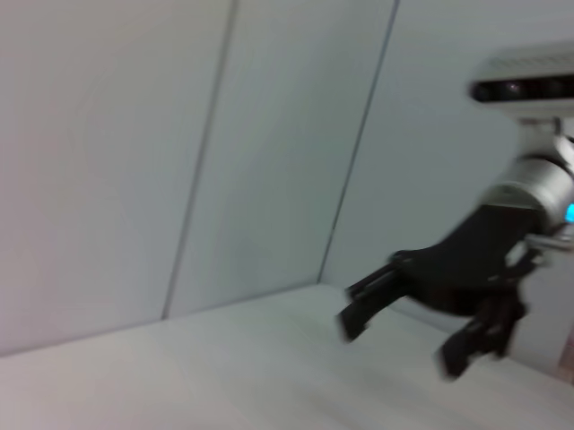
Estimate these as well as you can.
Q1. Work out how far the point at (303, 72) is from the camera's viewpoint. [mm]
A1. Approximately 672 millimetres.

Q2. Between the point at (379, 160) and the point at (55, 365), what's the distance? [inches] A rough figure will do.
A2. Somewhere around 22 inches.

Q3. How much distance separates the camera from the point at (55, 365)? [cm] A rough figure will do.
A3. Maybe 46 centimetres.

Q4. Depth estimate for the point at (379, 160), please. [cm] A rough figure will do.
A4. It's roughly 86 centimetres from the lens.

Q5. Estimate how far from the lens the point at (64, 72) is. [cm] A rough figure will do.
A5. 41 centimetres.

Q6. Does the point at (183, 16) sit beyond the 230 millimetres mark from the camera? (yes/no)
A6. Yes

